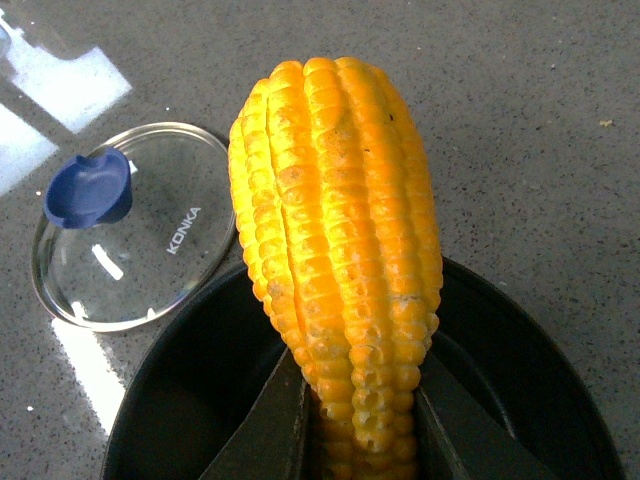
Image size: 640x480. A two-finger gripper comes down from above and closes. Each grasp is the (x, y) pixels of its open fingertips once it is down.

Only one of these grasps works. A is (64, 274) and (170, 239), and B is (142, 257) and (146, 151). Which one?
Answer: B

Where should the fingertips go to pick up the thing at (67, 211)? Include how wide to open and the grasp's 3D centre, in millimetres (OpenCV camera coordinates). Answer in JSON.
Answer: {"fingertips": [[74, 255], [155, 163]], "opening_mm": 83, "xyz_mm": [-142, -25, 275]}

